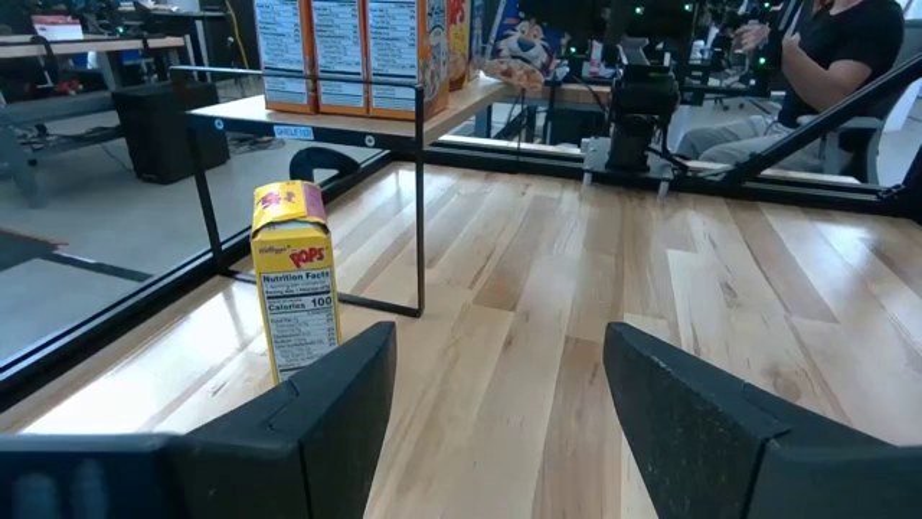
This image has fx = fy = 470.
TCP approach offset of the orange box located at (x=408, y=22): 0.259m.
gap fingertips the yellow cereal box located at (x=293, y=244): 0.166m.
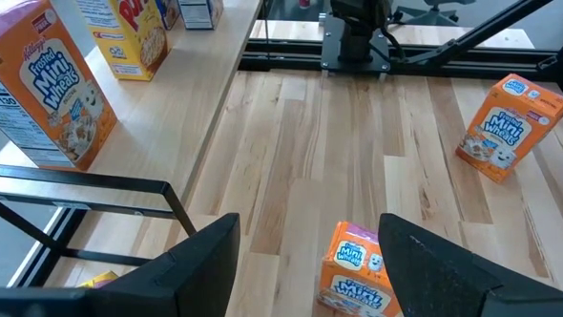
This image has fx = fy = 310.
TCP approach offset of the orange cereal box located at (x=42, y=100): 0.133m.
gap fingertips the yellow cereal box located at (x=123, y=20): 0.307m.
